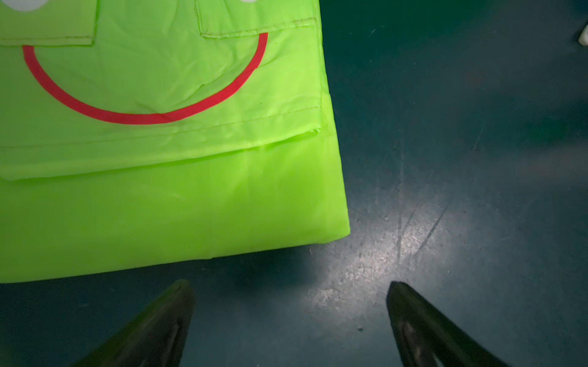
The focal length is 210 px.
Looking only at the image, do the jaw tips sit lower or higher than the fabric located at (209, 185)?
The jaw tips are lower in the image.
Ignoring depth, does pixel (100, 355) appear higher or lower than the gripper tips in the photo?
In the photo, pixel (100, 355) appears lower than the gripper tips.
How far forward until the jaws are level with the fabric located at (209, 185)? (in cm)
About 4.8 cm along the axis.
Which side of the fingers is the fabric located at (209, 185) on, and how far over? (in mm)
It's 50 mm left.
